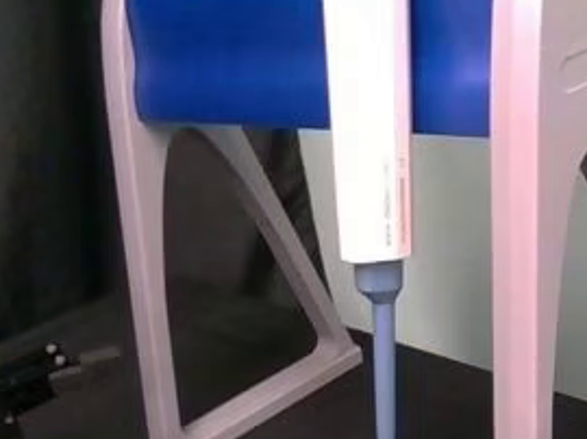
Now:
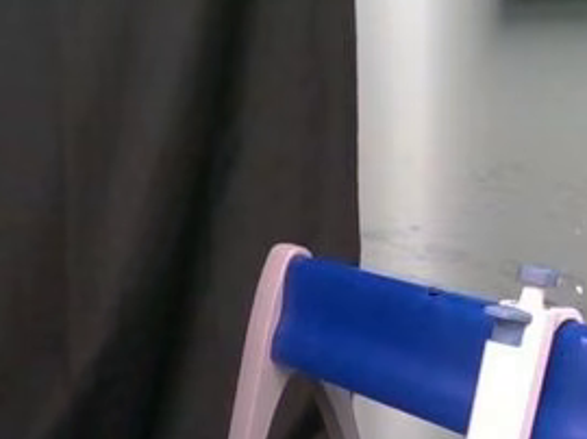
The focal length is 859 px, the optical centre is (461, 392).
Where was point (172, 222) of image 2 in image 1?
[47, 26]
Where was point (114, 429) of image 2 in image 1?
[54, 275]
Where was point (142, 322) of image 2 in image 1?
[48, 150]
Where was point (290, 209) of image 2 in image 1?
out of view
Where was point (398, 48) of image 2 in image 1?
out of view
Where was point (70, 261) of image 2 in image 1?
out of view
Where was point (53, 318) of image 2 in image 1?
out of view
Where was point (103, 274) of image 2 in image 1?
out of view
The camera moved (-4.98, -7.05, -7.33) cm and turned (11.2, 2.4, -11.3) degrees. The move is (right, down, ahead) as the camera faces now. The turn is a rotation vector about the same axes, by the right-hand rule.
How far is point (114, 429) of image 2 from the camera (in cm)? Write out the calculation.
Same point in image 1: (54, 275)
Lens distortion: small
Corrected for the turn = (54, 275) rotated by (-11.2, -2.4, 11.3) degrees = (31, 361)
Disparity in x = 31 − 114 = -83 px
Pixels from centre = 31 − 461 = -430 px
Depth = (focal length × move right − pixels from centre × move ahead) / disparity = (859 × (-4.98) − (-430) × (-7.33)) / (-83) = (-4277.82 − 3151.9) / (-83) = -7429.72 / (-83) = 89.5 cm
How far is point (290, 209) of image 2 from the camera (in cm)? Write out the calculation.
Same point in image 1: out of view, so can't triangulate
Estimated depth ≈ 93.9 cm
